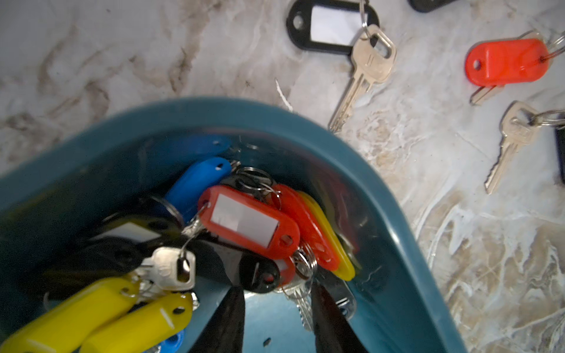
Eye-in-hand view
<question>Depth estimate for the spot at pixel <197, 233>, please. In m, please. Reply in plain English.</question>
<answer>The z-distance from the camera to the spot at pixel <197, 233> is 0.092 m.</answer>
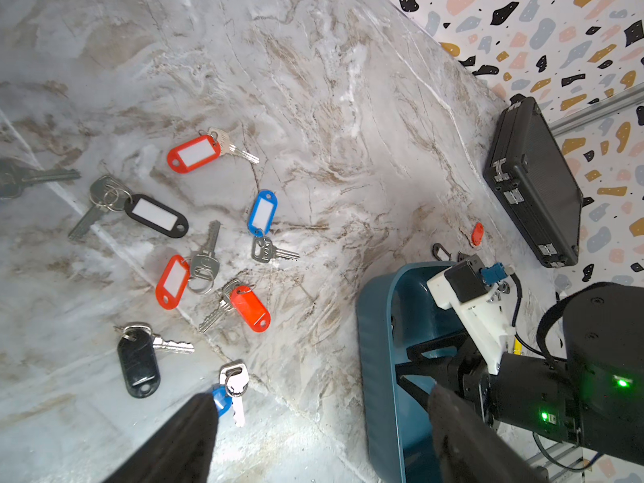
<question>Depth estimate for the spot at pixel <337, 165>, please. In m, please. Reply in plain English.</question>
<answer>The z-distance from the camera to the spot at pixel <337, 165> is 0.343 m.</answer>
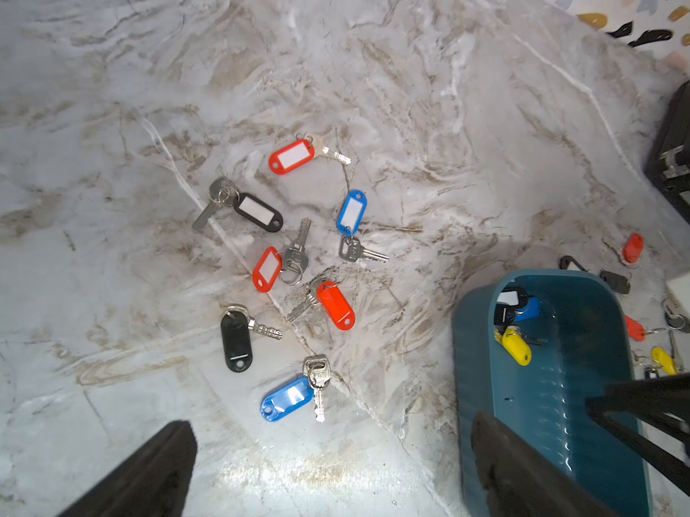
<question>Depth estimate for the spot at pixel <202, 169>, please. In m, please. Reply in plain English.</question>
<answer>The z-distance from the camera to the spot at pixel <202, 169> is 0.263 m.</answer>
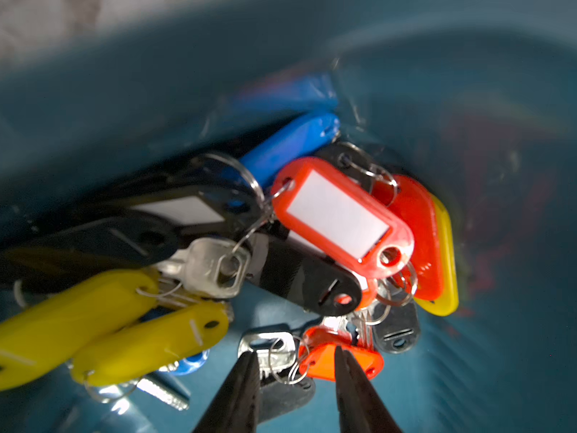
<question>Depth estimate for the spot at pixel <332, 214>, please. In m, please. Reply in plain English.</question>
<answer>The z-distance from the camera to the spot at pixel <332, 214> is 0.071 m.</answer>
